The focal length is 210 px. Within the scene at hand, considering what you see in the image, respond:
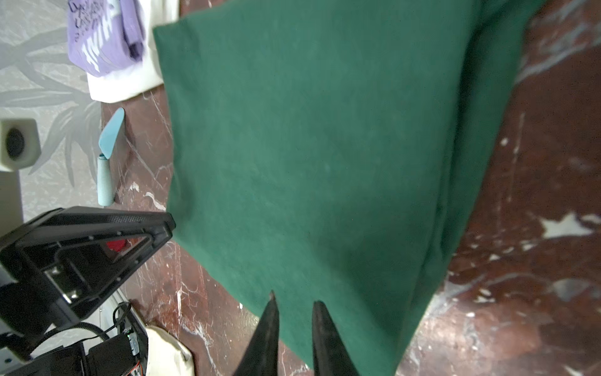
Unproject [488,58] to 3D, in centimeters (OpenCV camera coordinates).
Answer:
(7.8, -4.8, 8.4)

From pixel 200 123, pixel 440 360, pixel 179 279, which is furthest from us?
pixel 179 279

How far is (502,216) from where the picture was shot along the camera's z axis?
94 millimetres

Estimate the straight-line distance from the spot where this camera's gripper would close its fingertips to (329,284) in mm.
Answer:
32

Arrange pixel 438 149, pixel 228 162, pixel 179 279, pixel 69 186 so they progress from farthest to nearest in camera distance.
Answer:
pixel 69 186 → pixel 179 279 → pixel 228 162 → pixel 438 149

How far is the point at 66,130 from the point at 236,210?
0.625 m

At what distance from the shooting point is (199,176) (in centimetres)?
17.8

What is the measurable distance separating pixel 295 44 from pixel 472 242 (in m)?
0.130

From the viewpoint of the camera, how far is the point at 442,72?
0.082m

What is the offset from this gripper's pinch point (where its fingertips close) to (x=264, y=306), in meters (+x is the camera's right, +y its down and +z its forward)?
(-0.018, 0.025, 0.050)

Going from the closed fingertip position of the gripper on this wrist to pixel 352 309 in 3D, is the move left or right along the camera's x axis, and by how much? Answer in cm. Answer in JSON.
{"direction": "right", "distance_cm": 3.3}

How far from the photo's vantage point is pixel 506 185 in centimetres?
9.3

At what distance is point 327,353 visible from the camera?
64 millimetres

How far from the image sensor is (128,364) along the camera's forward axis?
14.38 inches

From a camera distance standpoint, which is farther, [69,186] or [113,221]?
[69,186]

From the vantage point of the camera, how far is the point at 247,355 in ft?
0.210

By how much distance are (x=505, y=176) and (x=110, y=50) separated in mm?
409

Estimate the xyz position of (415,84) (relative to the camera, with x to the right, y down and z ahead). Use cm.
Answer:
(5.0, -4.0, 8.6)

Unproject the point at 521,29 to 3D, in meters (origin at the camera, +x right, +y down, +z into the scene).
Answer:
(0.086, -0.056, 0.080)

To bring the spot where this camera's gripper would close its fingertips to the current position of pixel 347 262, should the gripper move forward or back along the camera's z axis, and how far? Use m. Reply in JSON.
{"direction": "forward", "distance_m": 0.018}

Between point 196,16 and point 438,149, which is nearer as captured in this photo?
point 438,149

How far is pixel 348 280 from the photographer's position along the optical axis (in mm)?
113

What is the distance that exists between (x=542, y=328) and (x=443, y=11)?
0.127m

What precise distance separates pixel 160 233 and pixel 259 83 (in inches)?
5.22

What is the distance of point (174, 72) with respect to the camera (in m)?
0.185

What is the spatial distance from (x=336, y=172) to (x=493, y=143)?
6.6 centimetres
